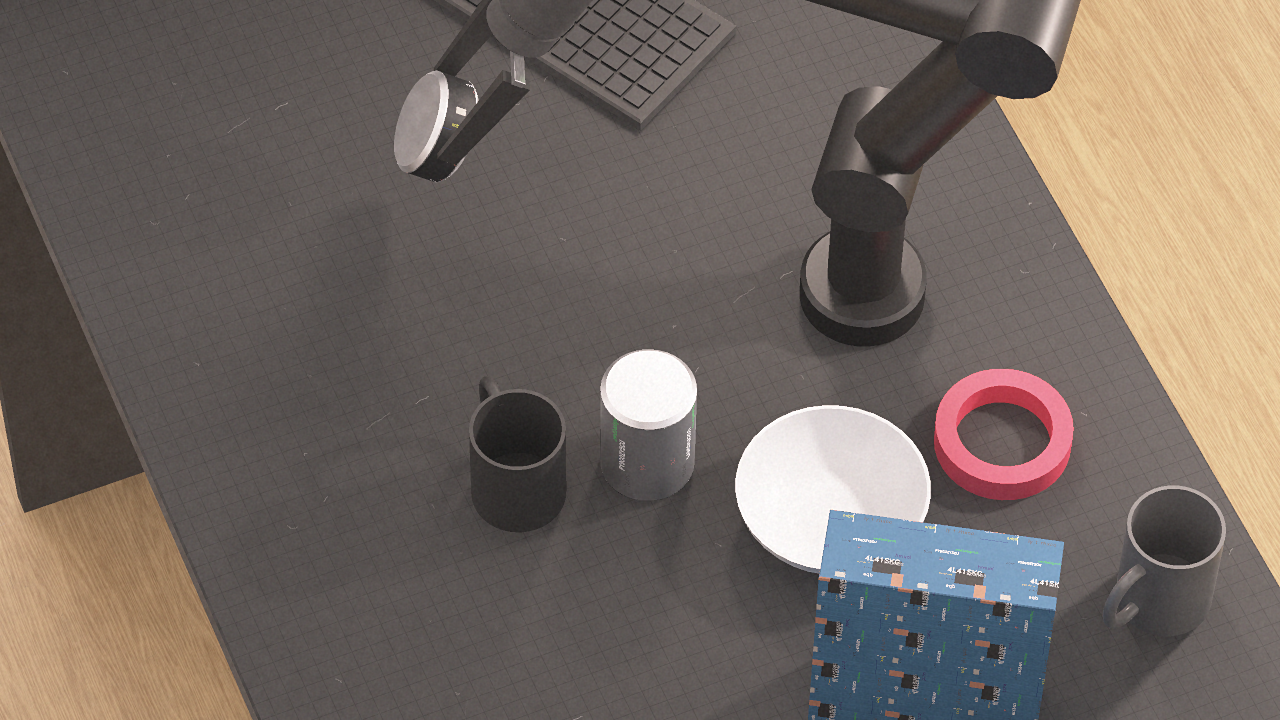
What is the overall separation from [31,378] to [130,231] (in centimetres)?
64.7

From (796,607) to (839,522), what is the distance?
0.219 metres

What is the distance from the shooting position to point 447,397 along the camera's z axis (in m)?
3.831

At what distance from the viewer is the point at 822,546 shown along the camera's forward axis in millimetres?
3752

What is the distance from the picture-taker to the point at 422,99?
151.67 inches

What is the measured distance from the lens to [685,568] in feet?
12.284

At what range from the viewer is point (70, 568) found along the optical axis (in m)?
4.674

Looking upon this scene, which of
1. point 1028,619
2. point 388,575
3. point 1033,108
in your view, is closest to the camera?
point 1028,619

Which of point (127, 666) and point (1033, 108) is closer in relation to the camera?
point (127, 666)

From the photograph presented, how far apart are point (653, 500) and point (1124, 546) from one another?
0.373 meters

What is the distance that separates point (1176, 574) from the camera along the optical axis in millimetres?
3639

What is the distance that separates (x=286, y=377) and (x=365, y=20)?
36.3 cm

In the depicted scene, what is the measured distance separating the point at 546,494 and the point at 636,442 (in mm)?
84

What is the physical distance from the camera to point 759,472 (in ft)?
12.369

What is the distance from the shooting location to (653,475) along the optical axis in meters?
3.743

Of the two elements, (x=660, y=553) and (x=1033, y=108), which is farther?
(x=1033, y=108)

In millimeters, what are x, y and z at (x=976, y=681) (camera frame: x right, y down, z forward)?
(249, 238, 3579)

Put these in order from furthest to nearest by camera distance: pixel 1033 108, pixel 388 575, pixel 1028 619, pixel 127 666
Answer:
pixel 1033 108
pixel 127 666
pixel 388 575
pixel 1028 619

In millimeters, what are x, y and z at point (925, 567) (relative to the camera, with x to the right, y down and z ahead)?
(207, 150, 3499)

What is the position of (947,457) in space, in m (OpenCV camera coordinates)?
(0.240, 0.076, 3.778)

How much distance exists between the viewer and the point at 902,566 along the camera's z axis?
3.500 meters

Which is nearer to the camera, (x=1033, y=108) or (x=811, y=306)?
(x=811, y=306)

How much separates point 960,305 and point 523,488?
0.414 m
